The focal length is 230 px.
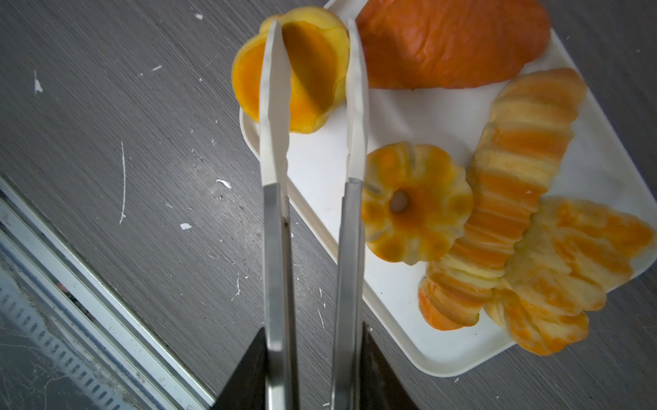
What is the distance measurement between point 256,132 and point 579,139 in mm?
259

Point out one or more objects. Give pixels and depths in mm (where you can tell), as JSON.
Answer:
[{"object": "white tray", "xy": [443, 355], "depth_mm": 224}, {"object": "long twist", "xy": [511, 177], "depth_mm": 161}, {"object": "ring bun", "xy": [412, 203]}, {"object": "brown-orange triangle", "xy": [452, 42], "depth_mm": 142}]

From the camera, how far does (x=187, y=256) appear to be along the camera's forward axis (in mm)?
238

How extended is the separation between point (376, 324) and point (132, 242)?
0.264 m

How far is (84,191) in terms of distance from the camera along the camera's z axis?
239mm

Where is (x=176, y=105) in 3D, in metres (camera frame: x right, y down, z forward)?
(-0.127, -0.089, 0.213)

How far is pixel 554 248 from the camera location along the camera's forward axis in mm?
161

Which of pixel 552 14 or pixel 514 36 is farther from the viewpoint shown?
pixel 552 14

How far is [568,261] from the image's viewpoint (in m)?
0.158

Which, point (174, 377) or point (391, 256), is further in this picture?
point (174, 377)

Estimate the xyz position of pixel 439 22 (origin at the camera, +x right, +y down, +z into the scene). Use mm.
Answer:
(76, -104, 138)

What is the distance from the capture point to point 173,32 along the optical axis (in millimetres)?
202

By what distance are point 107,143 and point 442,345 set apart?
37.6cm

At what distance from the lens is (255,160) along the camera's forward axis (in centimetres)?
21.3

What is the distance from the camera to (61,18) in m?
0.210

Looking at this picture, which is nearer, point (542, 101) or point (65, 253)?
point (542, 101)

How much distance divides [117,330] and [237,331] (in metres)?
0.143

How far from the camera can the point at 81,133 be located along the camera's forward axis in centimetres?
22.8
